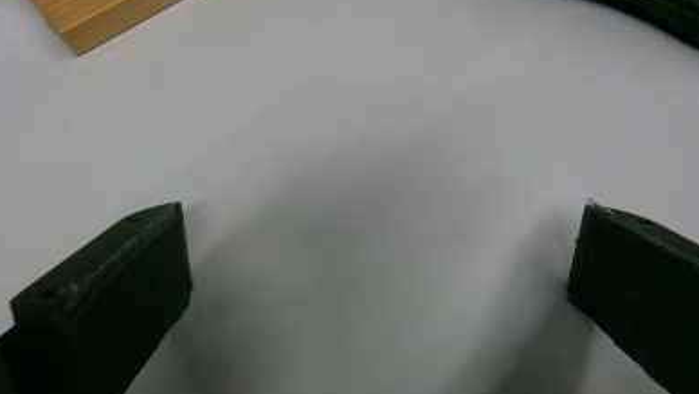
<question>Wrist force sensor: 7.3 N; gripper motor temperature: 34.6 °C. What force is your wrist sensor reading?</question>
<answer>7.3 N</answer>
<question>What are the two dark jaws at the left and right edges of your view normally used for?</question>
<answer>Gripping and holding objects</answer>
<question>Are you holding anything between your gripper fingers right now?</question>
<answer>No, nothing.</answer>
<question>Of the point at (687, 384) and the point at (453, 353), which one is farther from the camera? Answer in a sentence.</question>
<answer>I'd go with the point at (453, 353).</answer>
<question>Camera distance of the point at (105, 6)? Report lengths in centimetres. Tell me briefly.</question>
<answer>Approximately 12.8 centimeters.</answer>
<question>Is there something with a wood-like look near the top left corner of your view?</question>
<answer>Yes, the corner of a light brown, wood-like object is visible there.</answer>
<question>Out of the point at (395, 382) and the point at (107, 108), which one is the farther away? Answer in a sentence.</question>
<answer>The point at (107, 108), it's more distant.</answer>
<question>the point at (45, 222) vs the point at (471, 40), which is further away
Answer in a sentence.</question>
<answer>That would be the point at (471, 40).</answer>
